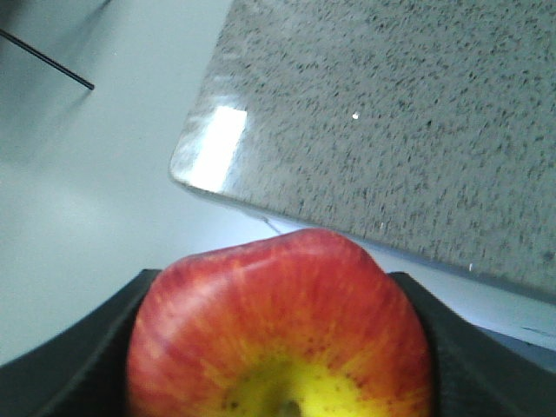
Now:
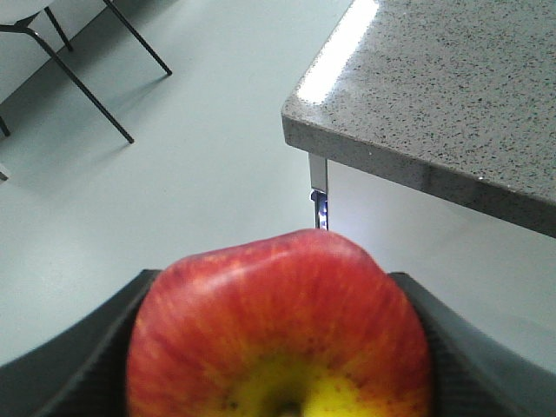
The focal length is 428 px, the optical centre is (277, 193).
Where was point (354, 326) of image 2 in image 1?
moved
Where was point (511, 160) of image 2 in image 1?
[474, 223]
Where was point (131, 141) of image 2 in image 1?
[91, 87]
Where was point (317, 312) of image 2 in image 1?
moved
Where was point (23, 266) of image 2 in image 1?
[20, 245]
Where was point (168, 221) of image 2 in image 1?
[151, 174]
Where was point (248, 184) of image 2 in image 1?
hidden
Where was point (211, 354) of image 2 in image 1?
moved
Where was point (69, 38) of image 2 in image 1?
out of view
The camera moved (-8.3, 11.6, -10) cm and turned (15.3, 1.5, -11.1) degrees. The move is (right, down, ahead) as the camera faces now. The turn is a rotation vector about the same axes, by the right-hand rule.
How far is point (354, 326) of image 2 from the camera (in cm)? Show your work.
Match in image 1: it moved, so can't triangulate
Depth: about 8.4 cm
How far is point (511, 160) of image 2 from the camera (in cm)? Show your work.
Match in image 1: (474, 223)
Lens distortion: small
Without the rotation = (474, 223) rotated by (-15.3, -1.5, 11.1) degrees = (452, 381)
Parallax in y = 381 - 160 = 221 px
Pixels from centre = 381 - 193 = 188 px
Depth = (focal length * move down - pixels from centre * move ahead) / parallax = (428 * 11.6 - 188 * (-10)) / 221 = (4964.8 - (-1880)) / 221 = 6844.8 / 221 = 31.0 cm
